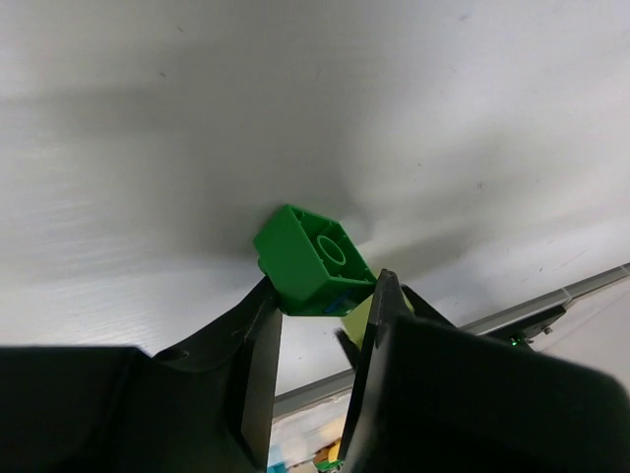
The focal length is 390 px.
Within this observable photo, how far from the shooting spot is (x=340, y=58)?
3.82 inches

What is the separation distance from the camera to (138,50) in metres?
0.08

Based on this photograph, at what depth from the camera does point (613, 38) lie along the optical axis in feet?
0.44

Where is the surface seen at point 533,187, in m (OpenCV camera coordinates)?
(0.113, -0.027, 0.198)

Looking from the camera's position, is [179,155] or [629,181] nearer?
[179,155]

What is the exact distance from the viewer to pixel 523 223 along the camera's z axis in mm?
229

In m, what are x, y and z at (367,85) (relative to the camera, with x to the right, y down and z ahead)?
(0.015, -0.043, 0.107)

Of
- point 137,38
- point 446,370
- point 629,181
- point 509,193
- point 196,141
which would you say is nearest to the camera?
point 446,370

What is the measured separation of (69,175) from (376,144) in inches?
3.45

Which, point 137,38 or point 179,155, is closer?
point 137,38

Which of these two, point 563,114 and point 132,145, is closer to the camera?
point 132,145

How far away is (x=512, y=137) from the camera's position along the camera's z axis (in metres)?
0.16

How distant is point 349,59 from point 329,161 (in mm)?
33

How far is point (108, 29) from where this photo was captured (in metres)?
0.07

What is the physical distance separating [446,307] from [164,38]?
10.64 inches

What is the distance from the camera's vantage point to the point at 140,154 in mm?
95

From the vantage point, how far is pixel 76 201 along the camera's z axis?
9.7cm

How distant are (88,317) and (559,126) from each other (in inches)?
7.92

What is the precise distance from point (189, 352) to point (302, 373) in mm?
214

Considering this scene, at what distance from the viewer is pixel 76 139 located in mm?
86

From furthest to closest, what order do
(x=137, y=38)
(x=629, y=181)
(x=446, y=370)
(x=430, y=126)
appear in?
1. (x=629, y=181)
2. (x=430, y=126)
3. (x=137, y=38)
4. (x=446, y=370)

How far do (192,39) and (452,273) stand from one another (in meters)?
0.21

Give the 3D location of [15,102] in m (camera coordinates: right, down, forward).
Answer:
(-0.059, -0.027, 0.075)
